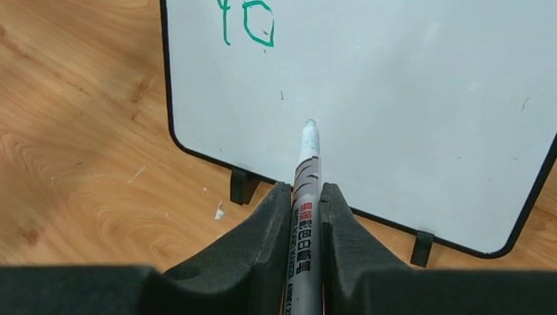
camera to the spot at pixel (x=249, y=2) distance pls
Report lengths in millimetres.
299 millimetres
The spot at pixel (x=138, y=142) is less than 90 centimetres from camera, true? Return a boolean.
true
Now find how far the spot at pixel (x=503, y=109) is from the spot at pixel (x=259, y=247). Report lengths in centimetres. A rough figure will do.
22 centimetres
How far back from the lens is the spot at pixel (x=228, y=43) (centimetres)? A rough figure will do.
32 centimetres
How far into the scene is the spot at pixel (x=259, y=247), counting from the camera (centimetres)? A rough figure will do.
9 centimetres
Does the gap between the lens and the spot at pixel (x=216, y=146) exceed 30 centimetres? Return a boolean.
true
